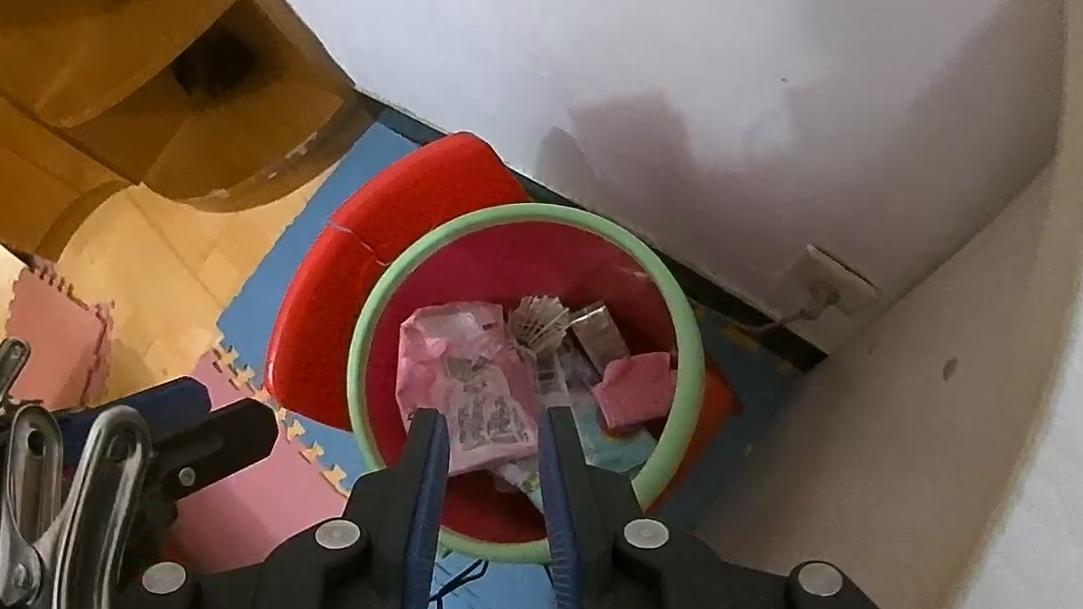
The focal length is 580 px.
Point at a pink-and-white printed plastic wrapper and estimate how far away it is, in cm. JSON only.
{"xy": [461, 369], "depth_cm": 44.1}
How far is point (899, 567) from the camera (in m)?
0.155
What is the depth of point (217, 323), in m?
1.023
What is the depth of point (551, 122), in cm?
59.7
